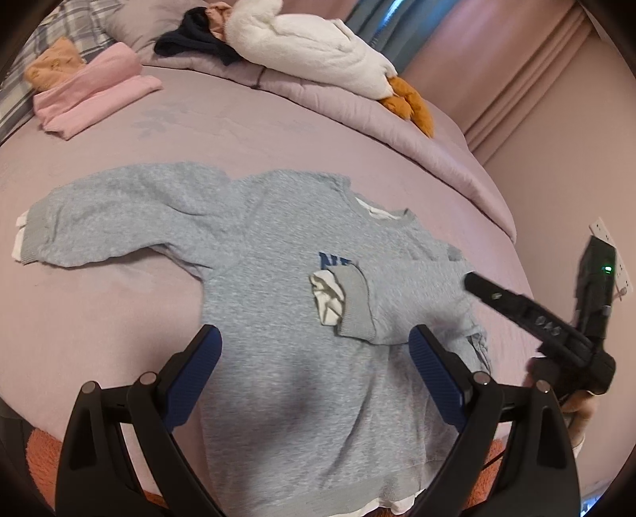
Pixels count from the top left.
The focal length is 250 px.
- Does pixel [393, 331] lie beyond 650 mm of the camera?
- nope
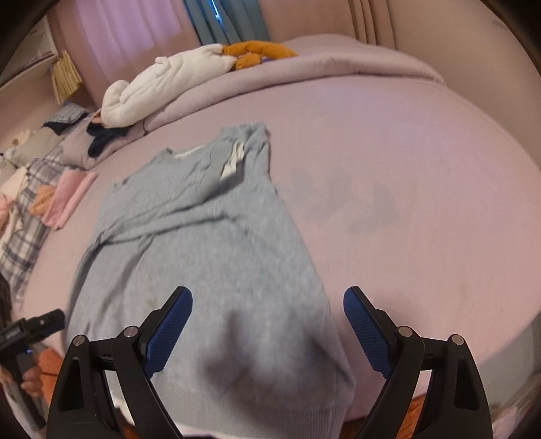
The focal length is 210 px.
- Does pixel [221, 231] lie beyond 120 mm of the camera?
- yep
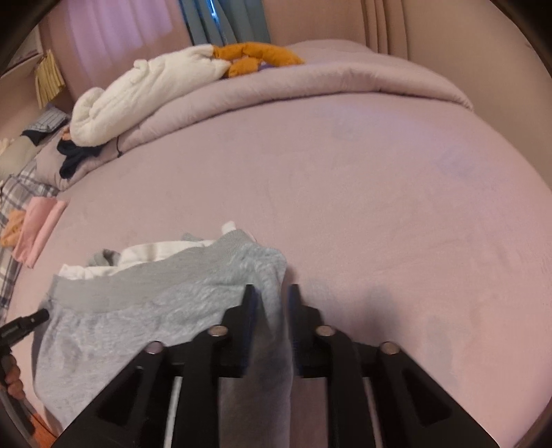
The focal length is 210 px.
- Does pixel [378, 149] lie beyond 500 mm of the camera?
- nope
